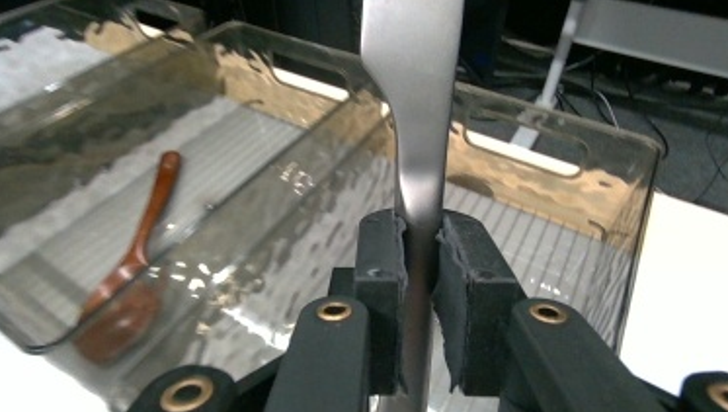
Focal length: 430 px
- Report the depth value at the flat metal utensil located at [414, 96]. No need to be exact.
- ~8 centimetres
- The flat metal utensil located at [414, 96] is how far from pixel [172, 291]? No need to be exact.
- ~17 centimetres
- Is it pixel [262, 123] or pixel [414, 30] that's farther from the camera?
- pixel [262, 123]
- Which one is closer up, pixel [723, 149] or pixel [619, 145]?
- pixel [619, 145]
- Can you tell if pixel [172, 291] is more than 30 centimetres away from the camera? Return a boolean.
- false
